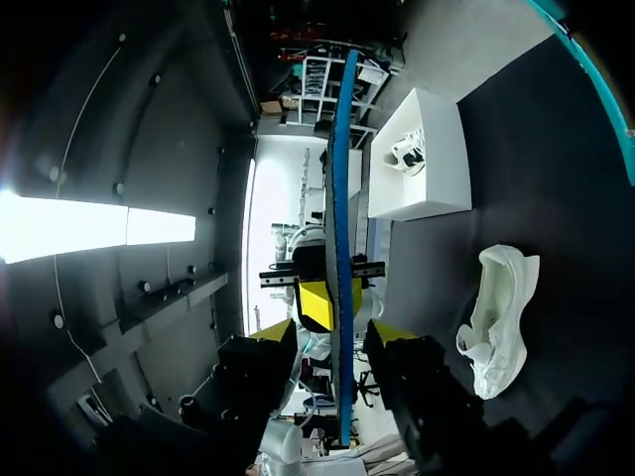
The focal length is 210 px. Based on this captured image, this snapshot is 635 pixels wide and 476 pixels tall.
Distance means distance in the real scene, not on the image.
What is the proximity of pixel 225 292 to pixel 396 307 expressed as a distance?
16.064 ft

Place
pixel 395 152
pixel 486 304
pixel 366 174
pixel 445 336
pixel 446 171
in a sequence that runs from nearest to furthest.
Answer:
pixel 486 304 → pixel 446 171 → pixel 445 336 → pixel 395 152 → pixel 366 174

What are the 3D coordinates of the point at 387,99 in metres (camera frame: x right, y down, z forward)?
(0.894, -2.354, 2.719)

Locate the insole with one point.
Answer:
(342,198)

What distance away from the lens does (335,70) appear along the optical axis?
284.2cm

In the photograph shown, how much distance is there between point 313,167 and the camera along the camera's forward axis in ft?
14.410

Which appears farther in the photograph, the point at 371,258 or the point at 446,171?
the point at 371,258

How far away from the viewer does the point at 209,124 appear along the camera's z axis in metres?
3.263

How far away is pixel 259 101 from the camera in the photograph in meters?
3.644

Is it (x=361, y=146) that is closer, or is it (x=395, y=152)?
(x=395, y=152)

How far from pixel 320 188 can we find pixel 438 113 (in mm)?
3742

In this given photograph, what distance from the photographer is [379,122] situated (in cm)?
314.8

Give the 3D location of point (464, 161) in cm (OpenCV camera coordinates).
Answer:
(31.7, -19.9, 39.8)

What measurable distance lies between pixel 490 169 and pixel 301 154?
476.1cm

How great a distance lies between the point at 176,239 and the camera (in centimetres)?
171.4

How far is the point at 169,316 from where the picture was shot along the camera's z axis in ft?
6.793

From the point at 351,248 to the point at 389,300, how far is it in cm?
78.2

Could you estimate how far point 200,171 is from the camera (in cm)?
346.4
